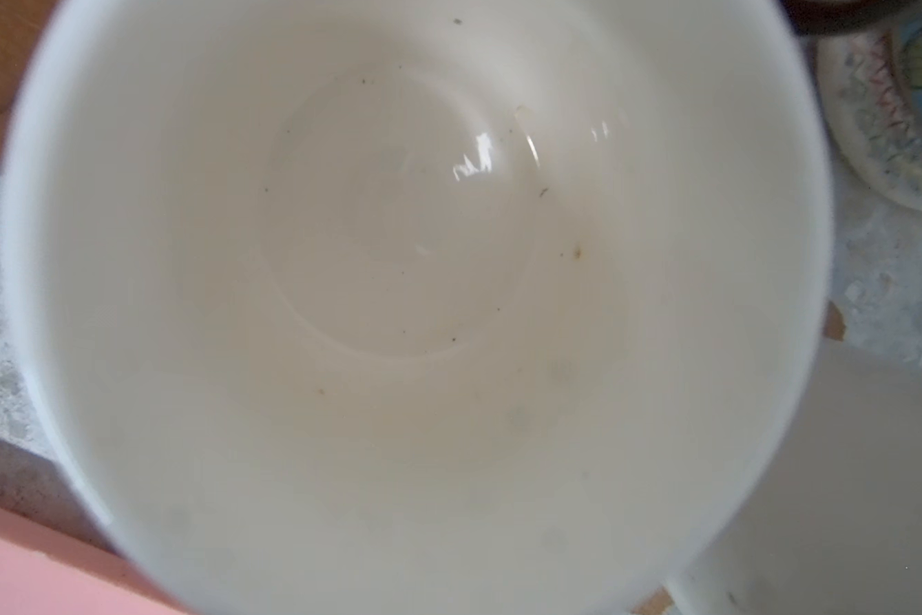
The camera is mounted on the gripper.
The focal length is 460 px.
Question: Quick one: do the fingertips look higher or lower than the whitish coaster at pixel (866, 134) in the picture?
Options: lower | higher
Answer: lower

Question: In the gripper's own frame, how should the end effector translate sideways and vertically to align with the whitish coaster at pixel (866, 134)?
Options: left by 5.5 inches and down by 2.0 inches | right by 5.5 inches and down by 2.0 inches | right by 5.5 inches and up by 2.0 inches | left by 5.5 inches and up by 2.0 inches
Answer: right by 5.5 inches and up by 2.0 inches

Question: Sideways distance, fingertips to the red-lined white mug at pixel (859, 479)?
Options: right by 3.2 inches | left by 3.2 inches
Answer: right by 3.2 inches

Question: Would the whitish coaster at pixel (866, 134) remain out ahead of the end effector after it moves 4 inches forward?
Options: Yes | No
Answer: No

